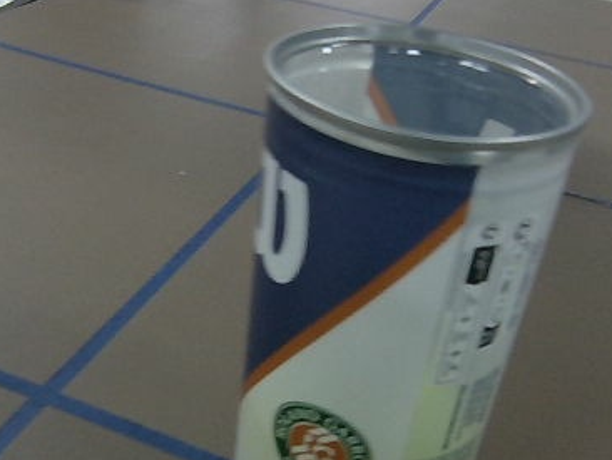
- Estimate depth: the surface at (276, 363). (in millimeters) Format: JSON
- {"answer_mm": 209}
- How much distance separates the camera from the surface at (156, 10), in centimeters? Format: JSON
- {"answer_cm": 65.9}
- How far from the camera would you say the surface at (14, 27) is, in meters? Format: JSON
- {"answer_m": 0.608}
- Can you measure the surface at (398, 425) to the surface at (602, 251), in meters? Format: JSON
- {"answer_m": 0.317}
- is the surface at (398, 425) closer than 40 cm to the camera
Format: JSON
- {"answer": true}
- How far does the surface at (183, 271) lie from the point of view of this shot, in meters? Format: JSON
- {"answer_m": 0.426}
